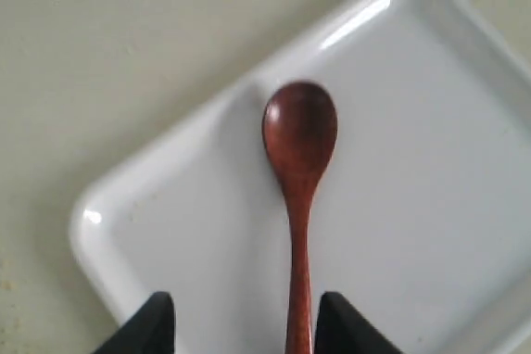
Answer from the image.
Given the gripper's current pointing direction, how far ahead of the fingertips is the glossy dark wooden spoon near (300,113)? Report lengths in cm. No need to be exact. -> around 14 centimeters
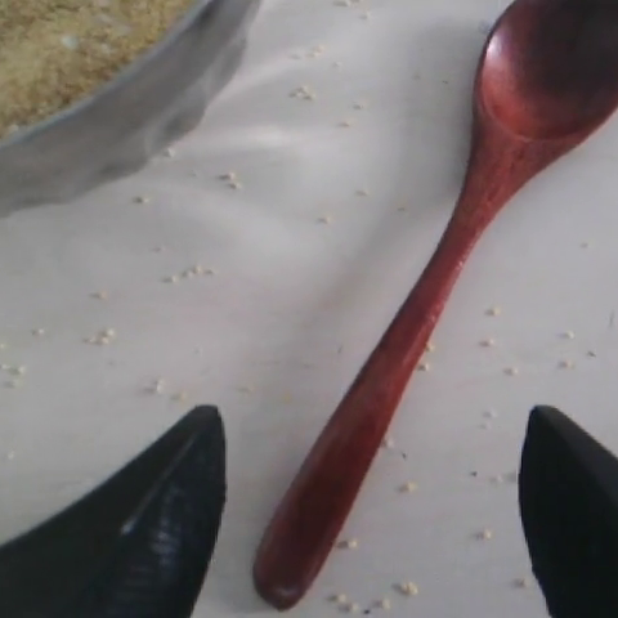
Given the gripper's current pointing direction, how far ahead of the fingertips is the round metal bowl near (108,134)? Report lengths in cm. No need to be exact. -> around 2 centimeters
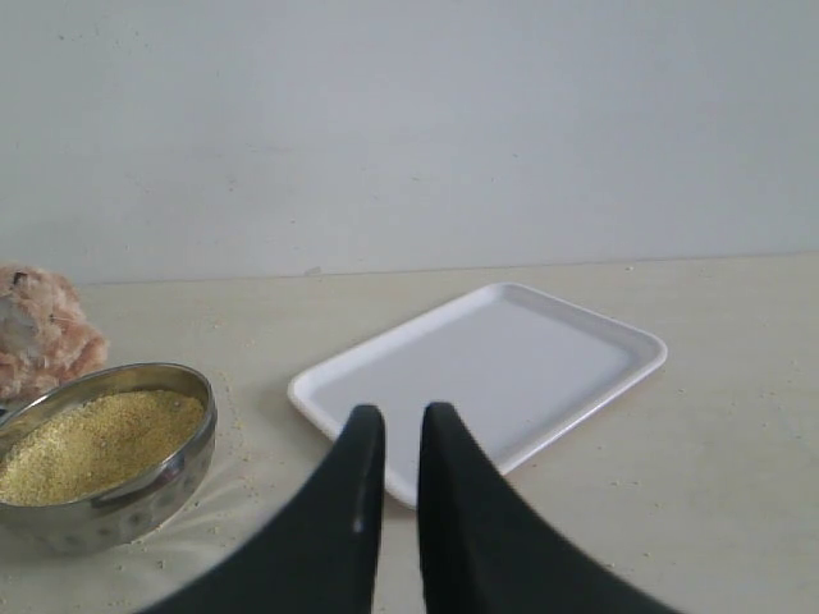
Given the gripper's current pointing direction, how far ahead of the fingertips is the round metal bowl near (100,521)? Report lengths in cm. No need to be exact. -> around 18 centimeters
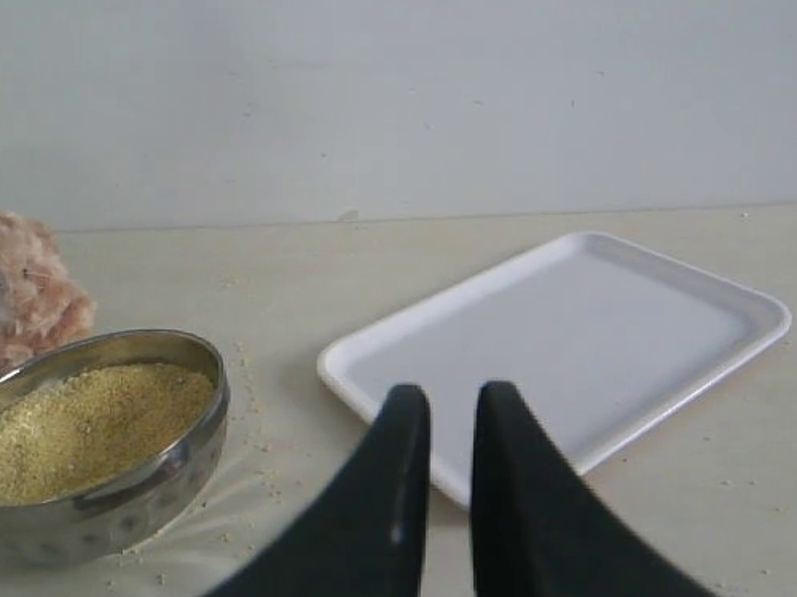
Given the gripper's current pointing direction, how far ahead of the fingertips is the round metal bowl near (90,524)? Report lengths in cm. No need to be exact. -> around 18 centimeters
